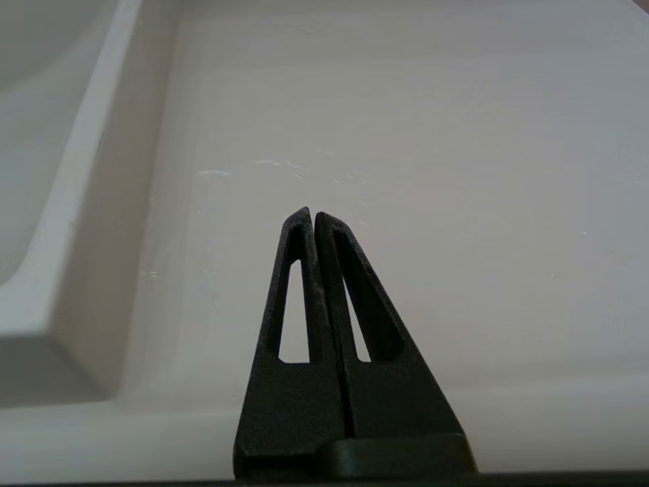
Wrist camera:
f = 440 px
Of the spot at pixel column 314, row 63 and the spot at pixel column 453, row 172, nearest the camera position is the spot at pixel column 453, row 172.
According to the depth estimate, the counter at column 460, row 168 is 26.3 centimetres from the camera.
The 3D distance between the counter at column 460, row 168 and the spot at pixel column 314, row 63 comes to 13.7 centimetres.
